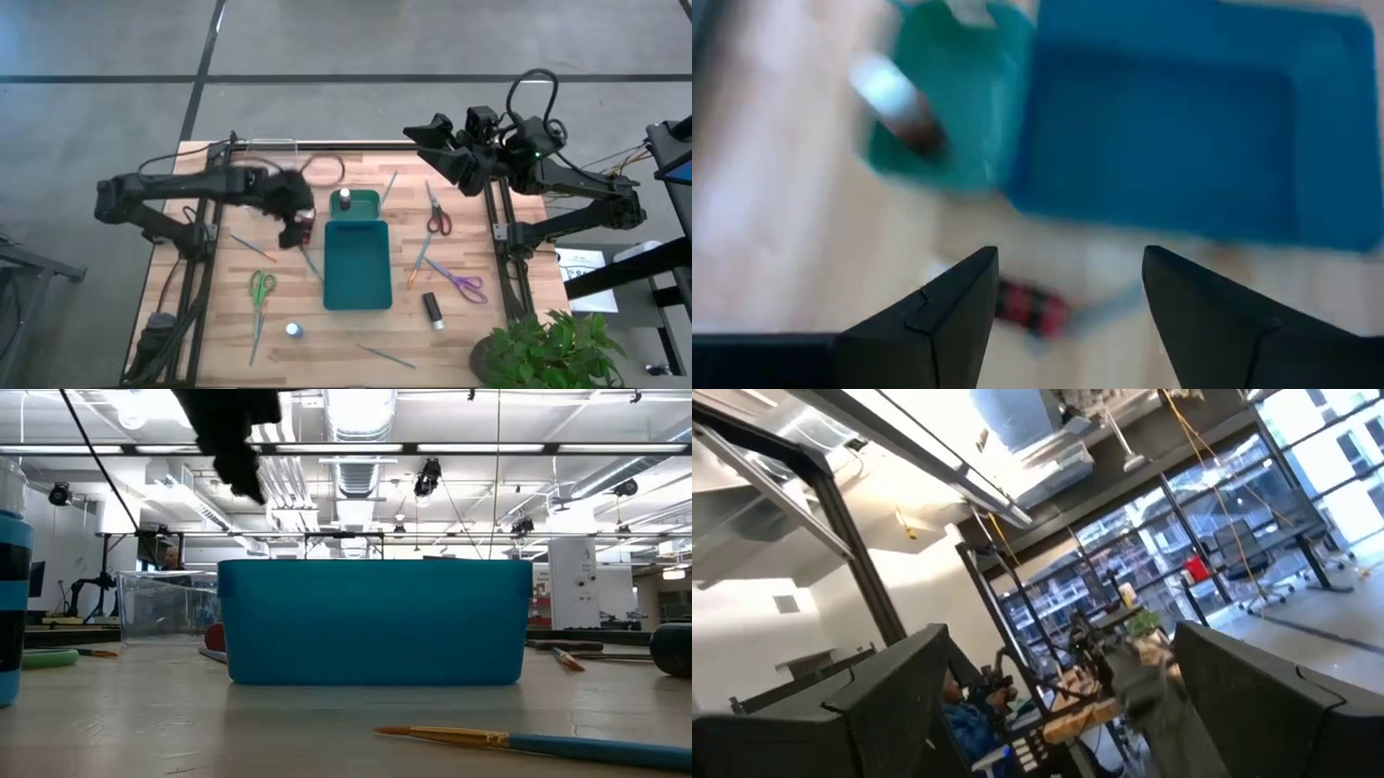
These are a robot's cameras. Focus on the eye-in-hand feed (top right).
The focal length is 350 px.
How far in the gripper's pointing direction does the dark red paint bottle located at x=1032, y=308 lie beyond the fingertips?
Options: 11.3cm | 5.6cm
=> 11.3cm
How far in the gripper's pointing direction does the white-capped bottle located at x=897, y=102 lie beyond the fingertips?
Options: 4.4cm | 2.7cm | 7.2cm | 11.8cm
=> 11.8cm
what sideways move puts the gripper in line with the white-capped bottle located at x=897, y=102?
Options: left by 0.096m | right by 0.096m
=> left by 0.096m
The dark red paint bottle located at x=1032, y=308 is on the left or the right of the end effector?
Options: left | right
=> left
